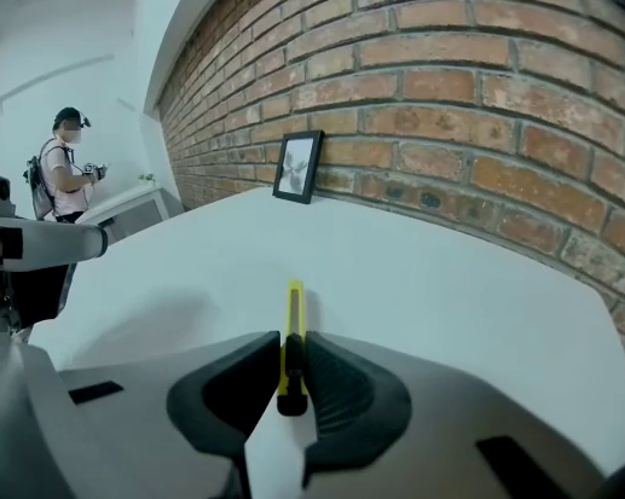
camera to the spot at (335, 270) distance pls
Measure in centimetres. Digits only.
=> 20.7
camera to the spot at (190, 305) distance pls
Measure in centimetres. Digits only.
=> 16.6
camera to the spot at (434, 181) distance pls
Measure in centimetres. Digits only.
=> 25.2
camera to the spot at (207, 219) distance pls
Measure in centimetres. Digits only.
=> 34.9
